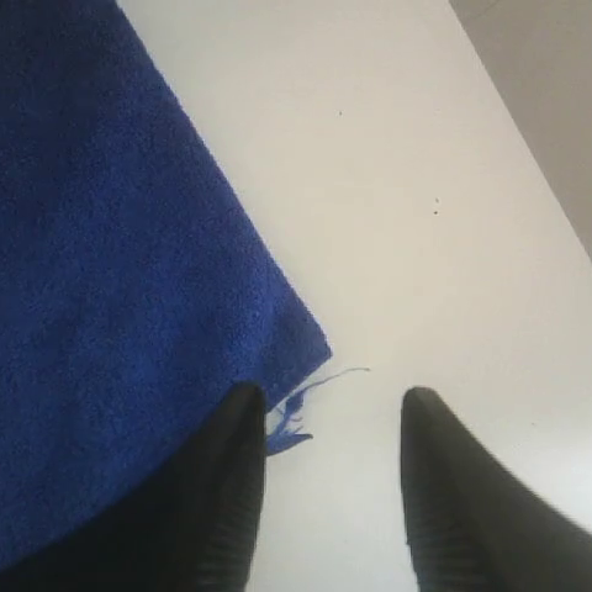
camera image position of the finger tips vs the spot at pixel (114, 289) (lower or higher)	lower
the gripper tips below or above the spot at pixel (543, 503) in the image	above
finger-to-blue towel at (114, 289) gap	93 millimeters
